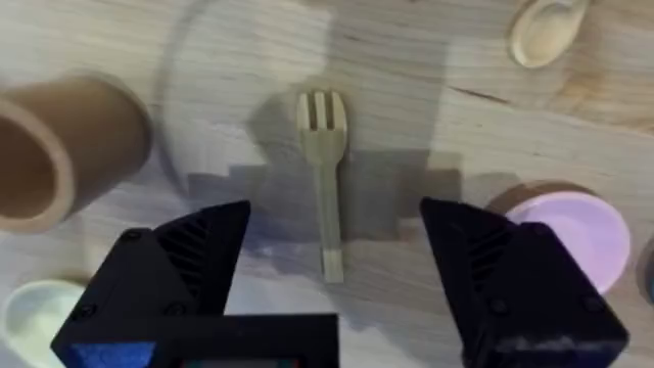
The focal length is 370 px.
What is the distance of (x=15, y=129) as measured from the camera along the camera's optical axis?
0.551 feet

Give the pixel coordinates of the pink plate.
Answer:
(569, 235)

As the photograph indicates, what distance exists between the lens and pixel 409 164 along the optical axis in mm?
201

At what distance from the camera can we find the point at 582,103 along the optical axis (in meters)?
0.19

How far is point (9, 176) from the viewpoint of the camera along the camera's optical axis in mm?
169

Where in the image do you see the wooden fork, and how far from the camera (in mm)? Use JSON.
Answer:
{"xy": [325, 169], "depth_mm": 196}

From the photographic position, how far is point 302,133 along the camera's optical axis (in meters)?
0.19

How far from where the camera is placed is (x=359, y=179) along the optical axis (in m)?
0.20

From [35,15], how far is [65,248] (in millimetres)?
133

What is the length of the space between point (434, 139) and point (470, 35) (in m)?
0.05

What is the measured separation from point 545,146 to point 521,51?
52mm

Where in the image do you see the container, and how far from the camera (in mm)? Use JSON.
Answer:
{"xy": [61, 153], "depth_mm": 145}

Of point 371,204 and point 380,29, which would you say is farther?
point 371,204

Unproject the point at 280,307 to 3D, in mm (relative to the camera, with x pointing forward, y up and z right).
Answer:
(238, -82, -32)

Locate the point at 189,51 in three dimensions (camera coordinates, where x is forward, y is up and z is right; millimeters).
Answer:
(185, 63, -70)

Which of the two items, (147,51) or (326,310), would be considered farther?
(326,310)

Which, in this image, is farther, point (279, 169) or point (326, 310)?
point (326, 310)

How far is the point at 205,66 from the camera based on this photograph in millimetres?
187

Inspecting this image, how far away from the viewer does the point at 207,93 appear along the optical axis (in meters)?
0.19

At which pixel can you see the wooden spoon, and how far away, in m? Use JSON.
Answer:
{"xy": [547, 30], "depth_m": 0.172}

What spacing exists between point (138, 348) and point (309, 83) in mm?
134
